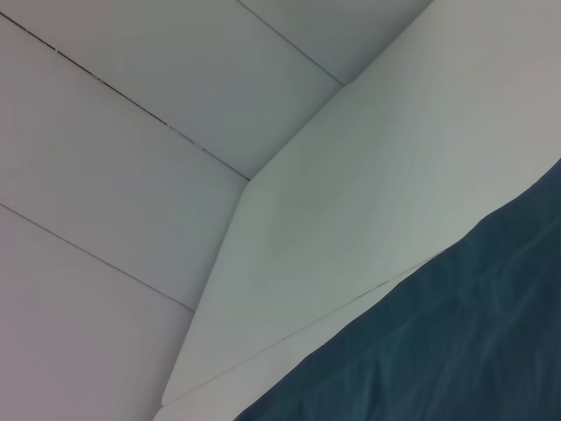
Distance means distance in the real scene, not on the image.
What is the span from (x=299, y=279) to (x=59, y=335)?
48.3cm

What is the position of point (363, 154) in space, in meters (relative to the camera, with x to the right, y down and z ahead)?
(0.115, -0.086, 0.787)

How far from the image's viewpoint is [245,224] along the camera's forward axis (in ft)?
3.720

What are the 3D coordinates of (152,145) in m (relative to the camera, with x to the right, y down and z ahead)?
(-0.304, -0.154, 1.217)

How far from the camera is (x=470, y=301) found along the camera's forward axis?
405 mm

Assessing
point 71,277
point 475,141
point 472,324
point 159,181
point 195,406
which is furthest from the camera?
point 159,181

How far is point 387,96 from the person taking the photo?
2.748ft

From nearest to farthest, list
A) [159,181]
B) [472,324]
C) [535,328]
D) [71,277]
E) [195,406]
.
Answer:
[535,328] < [472,324] < [195,406] < [71,277] < [159,181]

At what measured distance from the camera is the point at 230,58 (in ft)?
3.574

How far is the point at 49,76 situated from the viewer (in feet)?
3.732

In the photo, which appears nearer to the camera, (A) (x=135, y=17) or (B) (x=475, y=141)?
(B) (x=475, y=141)

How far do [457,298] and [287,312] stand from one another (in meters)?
0.315

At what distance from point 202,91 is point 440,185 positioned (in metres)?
0.738

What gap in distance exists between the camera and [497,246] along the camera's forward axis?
0.417 m

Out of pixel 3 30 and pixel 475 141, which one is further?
pixel 3 30

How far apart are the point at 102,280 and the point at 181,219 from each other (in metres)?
0.228

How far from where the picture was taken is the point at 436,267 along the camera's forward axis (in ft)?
1.541

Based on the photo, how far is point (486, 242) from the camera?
42.8cm

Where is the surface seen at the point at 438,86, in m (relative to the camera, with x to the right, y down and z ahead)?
(0.199, -0.164, 0.694)

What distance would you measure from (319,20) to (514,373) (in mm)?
806

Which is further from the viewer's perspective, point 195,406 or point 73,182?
point 73,182

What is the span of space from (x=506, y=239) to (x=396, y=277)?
134 mm

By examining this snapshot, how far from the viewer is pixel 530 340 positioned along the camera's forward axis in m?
0.339
